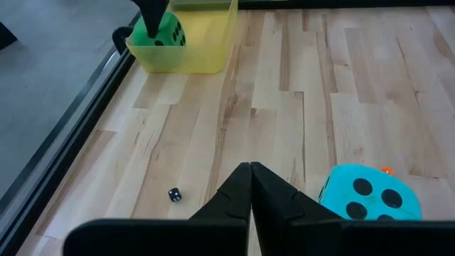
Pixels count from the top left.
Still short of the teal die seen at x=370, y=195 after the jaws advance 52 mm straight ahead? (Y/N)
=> Y.
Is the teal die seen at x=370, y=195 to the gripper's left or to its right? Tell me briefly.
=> The teal die seen at x=370, y=195 lies to the gripper's right.
